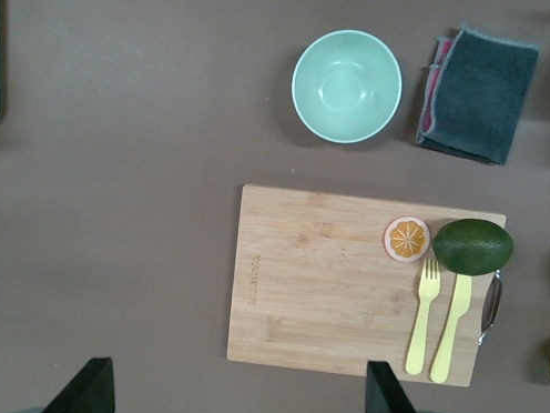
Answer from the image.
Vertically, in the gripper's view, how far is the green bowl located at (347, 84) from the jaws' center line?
0.172 m up
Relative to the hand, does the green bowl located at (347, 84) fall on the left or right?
right
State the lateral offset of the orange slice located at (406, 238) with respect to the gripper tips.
0.181 m right
